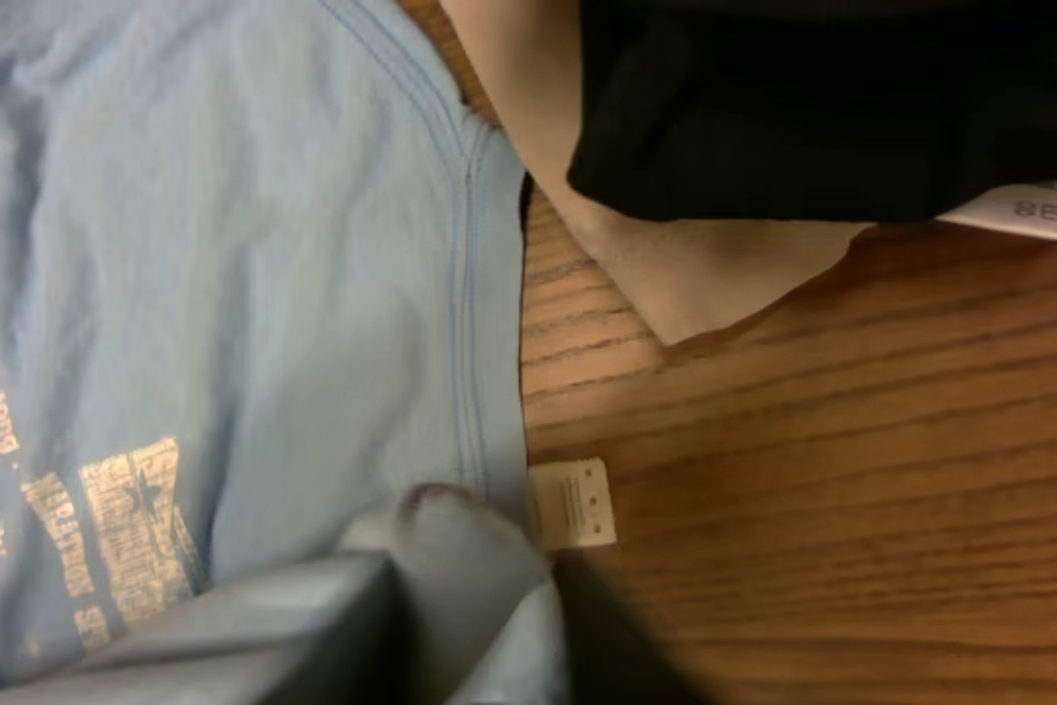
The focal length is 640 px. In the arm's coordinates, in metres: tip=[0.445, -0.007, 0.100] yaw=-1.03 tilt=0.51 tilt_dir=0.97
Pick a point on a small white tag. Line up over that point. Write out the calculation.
Small white tag: at (570, 482)
Going straight down, the gripper lands at: (562, 473)
Offset right in the picture ≈ 0.002 m
Offset up in the picture ≈ -0.002 m
Picture right, in the arm's axes = (cos(yaw), sin(yaw)) = (cos(-1.03), sin(-1.03)) = (0.515, -0.857)
Picture up, in the arm's axes = (-sin(yaw), cos(yaw)) = (0.857, 0.515)
Move = offset right · picture right + offset up · picture up = 0.002 · (0.515, -0.857) + (-0.002) · (0.857, 0.515) = (-0.001, -0.003) m
Target = tip + move = (0.445, -0.007) + (-0.001, -0.003) = (0.444, -0.010) m
Distance to move = √((-0.001)² + (-0.003)²) = 0.003 m
Lined up to begin with (within 0.02 m)? 0.003 < 0.02, so yes
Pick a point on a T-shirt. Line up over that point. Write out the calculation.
T-shirt: at (190, 185)
Going straight down, the gripper lands at: (562, 473)
Offset right in the picture ≈ -0.140 m
Offset up in the picture ≈ 0.101 m
Picture right, in the arm's axes = (cos(yaw), sin(yaw)) = (cos(-1.03), sin(-1.03)) = (0.515, -0.857)
Picture up, in the arm's axes = (-sin(yaw), cos(yaw)) = (0.857, 0.515)
Move = offset right · picture right + offset up · picture up = -0.140 · (0.515, -0.857) + 0.101 · (0.857, 0.515) = (0.014, 0.172) m
Target = tip + move = (0.445, -0.007) + (0.014, 0.172) = (0.459, 0.165) m
Distance to move = √(0.014² + 0.172²) = 0.173 m
Lined up to begin with (within 0.02 m)? 0.173 ≥ 0.02, so no
